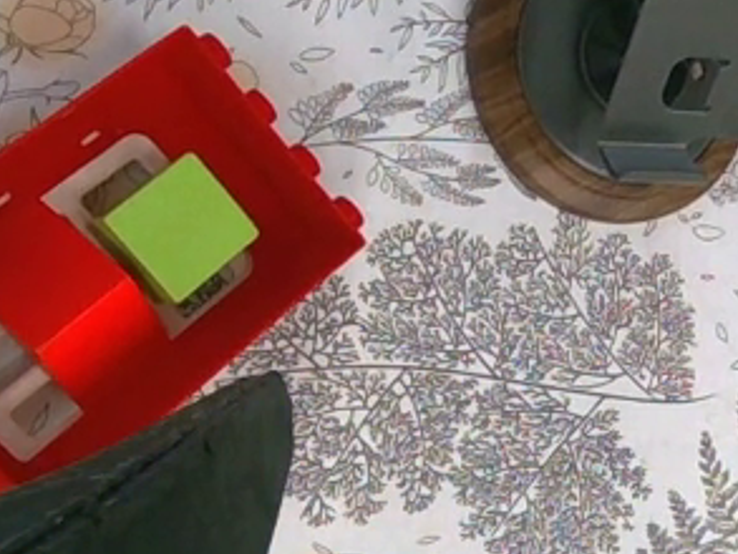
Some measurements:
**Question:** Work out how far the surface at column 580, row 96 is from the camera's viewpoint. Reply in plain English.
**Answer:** Estimated at 30.5 centimeters.

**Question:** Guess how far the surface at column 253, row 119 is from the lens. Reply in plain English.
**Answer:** Maybe 25.9 centimeters.

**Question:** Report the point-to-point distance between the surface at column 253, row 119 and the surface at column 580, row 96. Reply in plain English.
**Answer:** About 9.8 centimeters, straight-line.

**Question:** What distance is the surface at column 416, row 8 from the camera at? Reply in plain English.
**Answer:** The camera is 30.5 centimeters from the surface at column 416, row 8.

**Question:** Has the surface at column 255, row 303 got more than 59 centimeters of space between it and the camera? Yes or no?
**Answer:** no

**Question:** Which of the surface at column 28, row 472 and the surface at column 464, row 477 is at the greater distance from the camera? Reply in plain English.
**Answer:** Probably the surface at column 464, row 477.

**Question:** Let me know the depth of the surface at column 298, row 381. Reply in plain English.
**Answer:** The surface at column 298, row 381 sits about 29.4 centimeters away.

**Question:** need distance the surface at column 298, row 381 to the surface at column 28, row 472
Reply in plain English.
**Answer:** Roughly 7.0 centimeters.

